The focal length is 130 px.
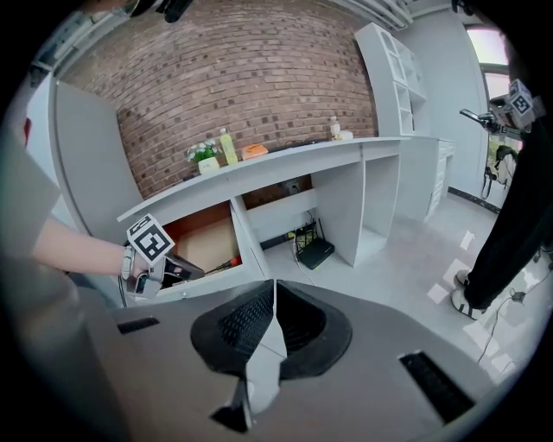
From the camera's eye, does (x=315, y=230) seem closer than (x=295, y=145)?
No

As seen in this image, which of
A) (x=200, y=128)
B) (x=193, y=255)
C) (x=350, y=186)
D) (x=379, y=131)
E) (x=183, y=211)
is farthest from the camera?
(x=379, y=131)

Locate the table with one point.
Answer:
(286, 157)

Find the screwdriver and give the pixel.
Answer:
(228, 264)

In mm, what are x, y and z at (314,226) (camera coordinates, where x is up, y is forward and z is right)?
(-71, 1126, 336)

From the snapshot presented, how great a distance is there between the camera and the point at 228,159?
73.6 cm

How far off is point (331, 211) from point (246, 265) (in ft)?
2.247

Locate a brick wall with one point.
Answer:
(259, 77)

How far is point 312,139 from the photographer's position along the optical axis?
35.84 inches

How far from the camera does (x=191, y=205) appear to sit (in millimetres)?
340

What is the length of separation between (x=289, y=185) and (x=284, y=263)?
597 millimetres

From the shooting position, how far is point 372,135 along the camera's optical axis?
1037 mm

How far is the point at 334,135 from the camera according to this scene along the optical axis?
2.806ft

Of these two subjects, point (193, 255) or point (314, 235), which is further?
point (314, 235)

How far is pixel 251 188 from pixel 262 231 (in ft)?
2.226

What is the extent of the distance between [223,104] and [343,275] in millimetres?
1347

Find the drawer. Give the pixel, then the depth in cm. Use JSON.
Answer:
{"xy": [203, 242], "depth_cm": 45.4}

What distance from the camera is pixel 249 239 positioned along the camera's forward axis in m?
0.453

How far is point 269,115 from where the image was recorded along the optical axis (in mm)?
757

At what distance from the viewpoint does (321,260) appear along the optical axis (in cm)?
86.2

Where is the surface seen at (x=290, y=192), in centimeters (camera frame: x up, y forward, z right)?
(20.8, 100.8, 11.5)
